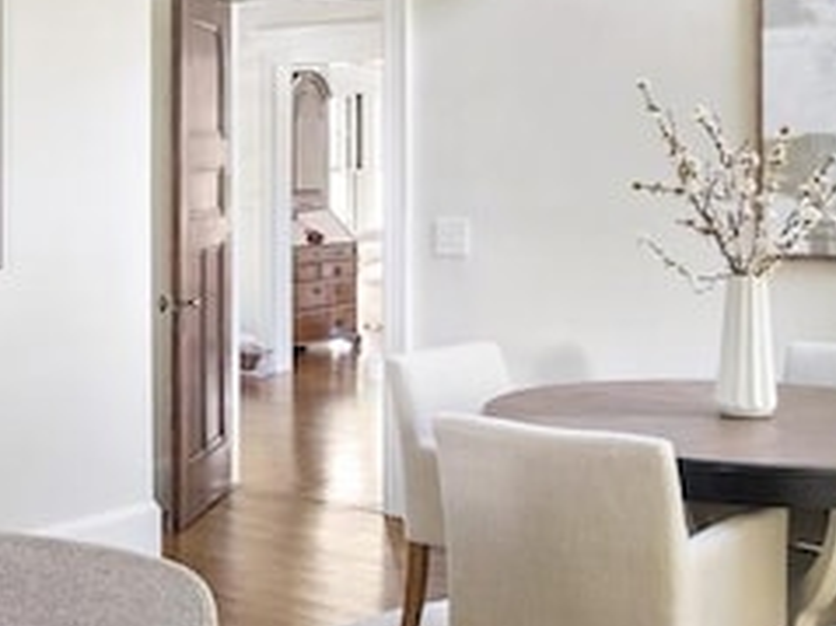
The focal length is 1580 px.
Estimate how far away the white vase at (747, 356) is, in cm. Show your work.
Edges: (754, 276), (747, 419)
True span ≈ 31.9 cm
Apparent span = sqrt((754 - 747)^2 + (419 - 276)^2) = 143 px
Depth = focal length * true span / apparent span = 1580 * 31.9 / 143 = 352.5 cm
